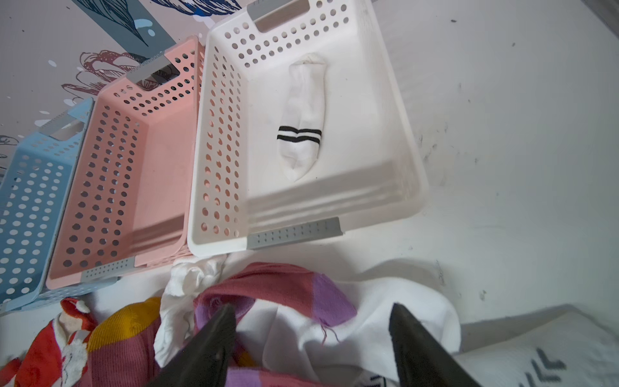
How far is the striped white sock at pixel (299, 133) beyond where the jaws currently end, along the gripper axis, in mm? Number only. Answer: 214
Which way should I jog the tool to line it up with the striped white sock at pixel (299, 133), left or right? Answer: left
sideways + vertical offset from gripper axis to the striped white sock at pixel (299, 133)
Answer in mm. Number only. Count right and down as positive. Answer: [-16, -26]
